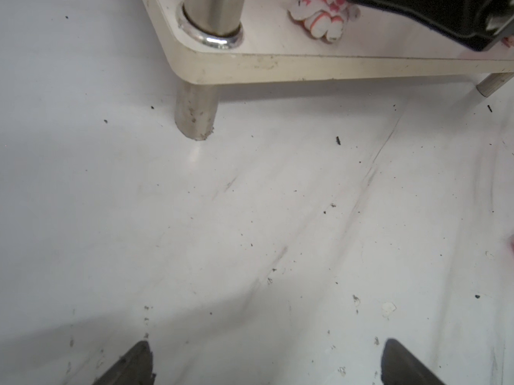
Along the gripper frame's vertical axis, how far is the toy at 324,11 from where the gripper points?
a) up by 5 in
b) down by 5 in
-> a)
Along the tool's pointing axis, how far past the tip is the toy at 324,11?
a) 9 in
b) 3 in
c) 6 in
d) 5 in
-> d)
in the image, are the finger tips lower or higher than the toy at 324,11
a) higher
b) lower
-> b)
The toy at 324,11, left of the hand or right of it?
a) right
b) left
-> a)
